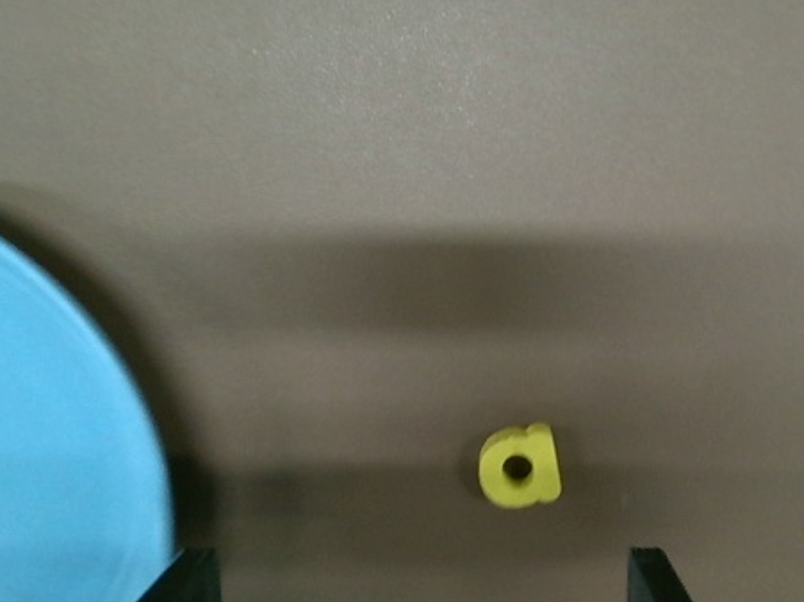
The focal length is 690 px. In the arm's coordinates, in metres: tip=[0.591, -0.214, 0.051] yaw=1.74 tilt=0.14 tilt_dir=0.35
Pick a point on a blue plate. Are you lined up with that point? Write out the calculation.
Blue plate: pixel (32, 529)
Spot straight below the gripper: (432, 454)
Offset right in the image ≈ -0.126 m
Offset up in the image ≈ -0.019 m
Image right, in the arm's axes = (cos(yaw), sin(yaw)) = (cos(1.74), sin(1.74)) = (-0.168, 0.986)
Image up, in the arm's axes = (-sin(yaw), cos(yaw)) = (-0.986, -0.168)
Move = offset right · image right + offset up · image up = -0.126 · (-0.168, 0.986) + (-0.019) · (-0.986, -0.168) = (0.040, -0.121) m
Goal = tip + move = (0.591, -0.214) + (0.040, -0.121) = (0.631, -0.335) m
Length of the move = √(0.040² + (-0.121)²) = 0.127 m
Lined up (within 0.02 m)? 0.127 ≥ 0.02, so no
